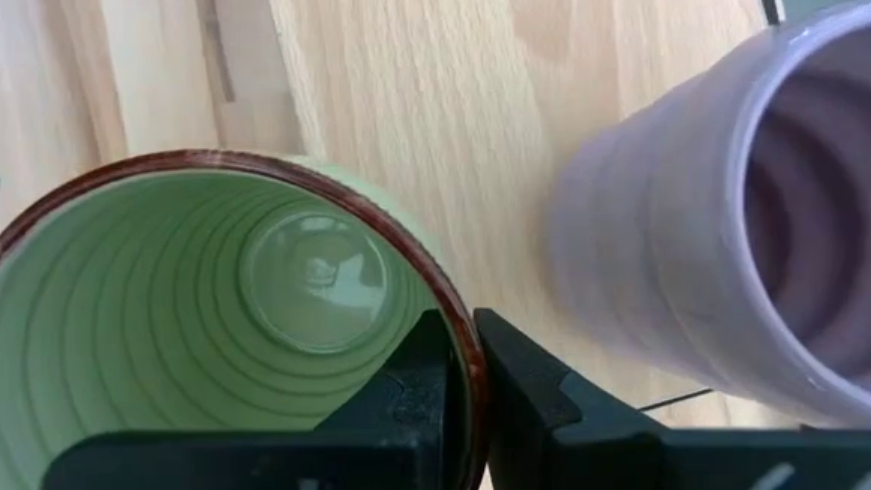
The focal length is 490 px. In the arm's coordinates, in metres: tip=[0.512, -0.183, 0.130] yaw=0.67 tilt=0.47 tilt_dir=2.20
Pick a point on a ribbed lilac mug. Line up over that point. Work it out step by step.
Ribbed lilac mug: at (726, 213)
Going straight down, the gripper lands at: (440, 312)
Gap right in the picture ≈ 0.047 m
Gap up in the picture ≈ 0.022 m
Picture right, in the arm's axes = (cos(yaw), sin(yaw)) = (cos(0.67), sin(0.67)) = (0.784, 0.621)
Picture up, in the arm's axes = (-sin(yaw), cos(yaw)) = (-0.621, 0.784)
Move = gap right · picture right + gap up · picture up = 0.047 · (0.784, 0.621) + 0.022 · (-0.621, 0.784) = (0.023, 0.046) m
New position = tip + move = (0.512, -0.183) + (0.023, 0.046) = (0.535, -0.137) m
Length of the move = √(0.023² + 0.046²) = 0.051 m
Lined up before moving (within 0.02 m)? 0.051 ≥ 0.02, so no
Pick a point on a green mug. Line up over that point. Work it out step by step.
Green mug: at (203, 291)
Going straight down, the gripper lands at: (440, 312)
Gap right in the picture ≈ -0.073 m
Gap up in the picture ≈ 0.007 m
Picture right, in the arm's axes = (cos(yaw), sin(yaw)) = (cos(0.67), sin(0.67)) = (0.784, 0.621)
Picture up, in the arm's axes = (-sin(yaw), cos(yaw)) = (-0.621, 0.784)
Move = gap right · picture right + gap up · picture up = -0.073 · (0.784, 0.621) + 0.007 · (-0.621, 0.784) = (-0.062, -0.040) m
New position = tip + move = (0.512, -0.183) + (-0.062, -0.040) = (0.450, -0.223) m
Length of the move = √((-0.062)² + (-0.040)²) = 0.074 m
Lined up before moving (within 0.02 m)? 0.074 ≥ 0.02, so no
